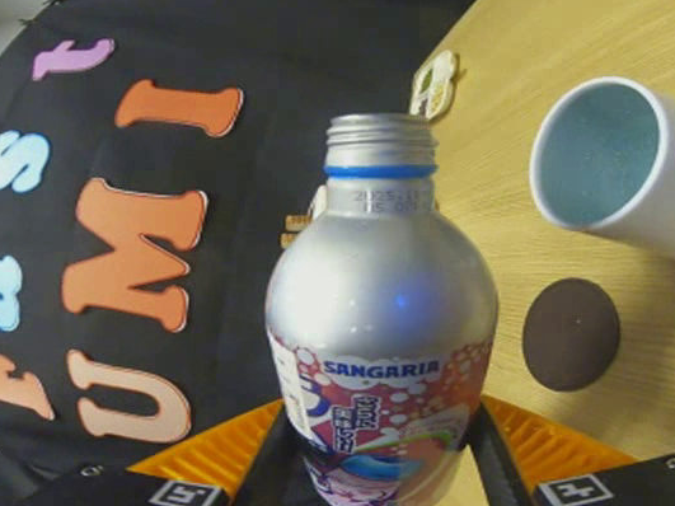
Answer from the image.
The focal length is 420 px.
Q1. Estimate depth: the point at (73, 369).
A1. roughly 68.3 cm

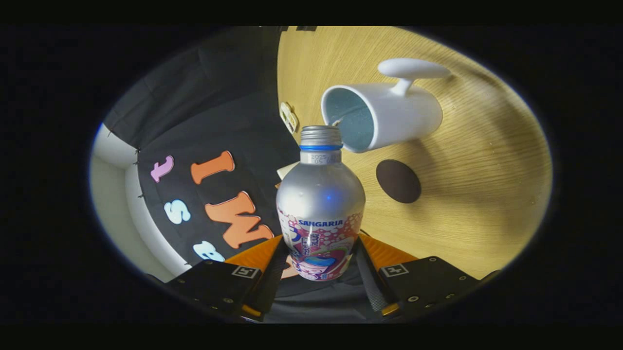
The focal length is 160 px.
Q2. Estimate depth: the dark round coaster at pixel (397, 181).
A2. roughly 21.5 cm

